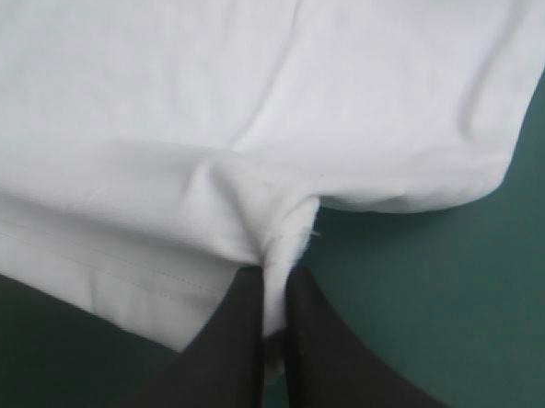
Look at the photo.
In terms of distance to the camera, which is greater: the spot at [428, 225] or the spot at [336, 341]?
Farther: the spot at [428, 225]
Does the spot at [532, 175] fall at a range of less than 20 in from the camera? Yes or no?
Yes.
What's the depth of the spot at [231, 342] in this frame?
I'd say 3.3 in.
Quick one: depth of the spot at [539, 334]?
Roughly 8.9 in from the viewpoint.
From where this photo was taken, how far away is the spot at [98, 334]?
Roughly 9.1 in from the viewpoint.
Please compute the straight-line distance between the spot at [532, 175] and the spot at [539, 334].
Straight line: 3.1 in.
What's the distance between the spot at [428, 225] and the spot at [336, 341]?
Best guess: 6.5 in.
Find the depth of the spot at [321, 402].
Roughly 2.6 in.
